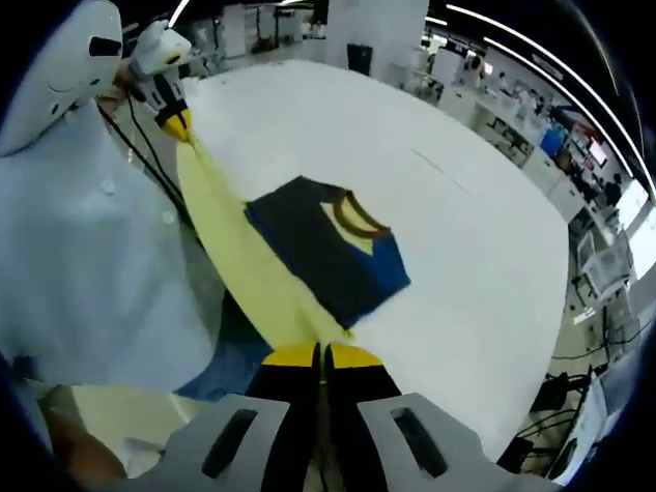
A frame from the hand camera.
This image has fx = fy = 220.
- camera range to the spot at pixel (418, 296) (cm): 36.2
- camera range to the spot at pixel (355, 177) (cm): 52.1
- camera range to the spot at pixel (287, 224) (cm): 42.3
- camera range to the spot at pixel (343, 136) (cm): 63.3
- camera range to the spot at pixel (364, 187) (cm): 50.2
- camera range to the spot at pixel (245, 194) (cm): 46.1
